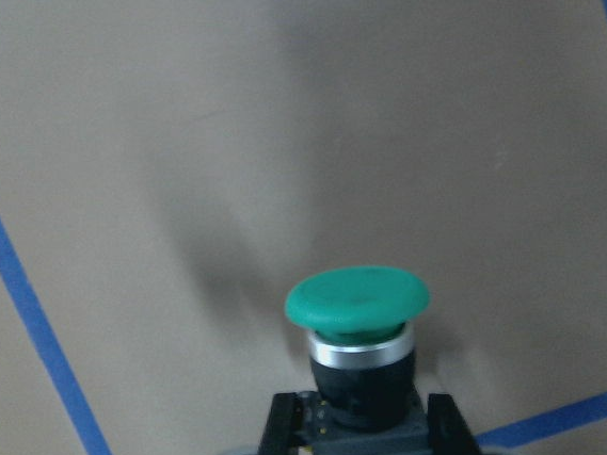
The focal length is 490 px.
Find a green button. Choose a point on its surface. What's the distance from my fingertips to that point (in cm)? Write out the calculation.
Where the fingertips would meet: pixel (366, 417), depth ≈ 16.0 cm
Green button: pixel (352, 305), depth ≈ 13.5 cm
Forward = object depth - fingertip depth = 13.5 - 16.0 = -2.5 cm
Right of the fingertips ≈ -0.6 cm
Down from the fingertips ≈ -4.0 cm
Distance = √(forward² + right² + down²) = √((-2.5)² + (-0.6)² + (-4.0)²) = 4.8 cm
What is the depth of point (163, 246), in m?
0.19
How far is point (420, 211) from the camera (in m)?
0.18
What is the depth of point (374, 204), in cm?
18.1
